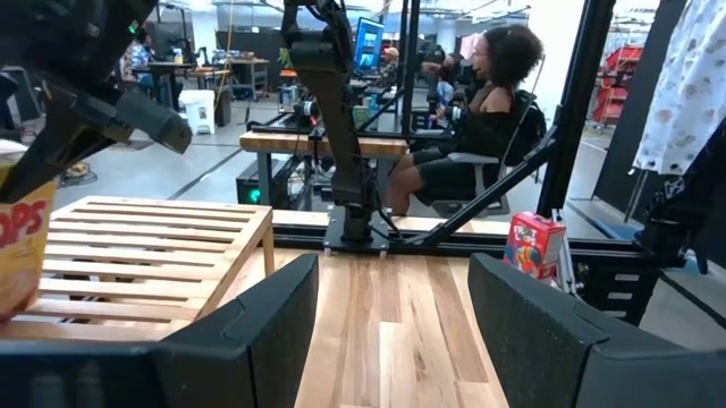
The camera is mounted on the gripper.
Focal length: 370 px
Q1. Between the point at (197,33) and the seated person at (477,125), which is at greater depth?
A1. point at (197,33)

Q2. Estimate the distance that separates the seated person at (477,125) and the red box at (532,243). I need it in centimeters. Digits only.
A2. 130.9

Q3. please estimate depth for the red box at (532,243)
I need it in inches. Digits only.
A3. 23.8

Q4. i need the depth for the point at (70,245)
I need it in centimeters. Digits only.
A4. 37.2

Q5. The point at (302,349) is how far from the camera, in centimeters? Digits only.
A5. 8.9

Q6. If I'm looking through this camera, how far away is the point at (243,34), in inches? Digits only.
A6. 189.8

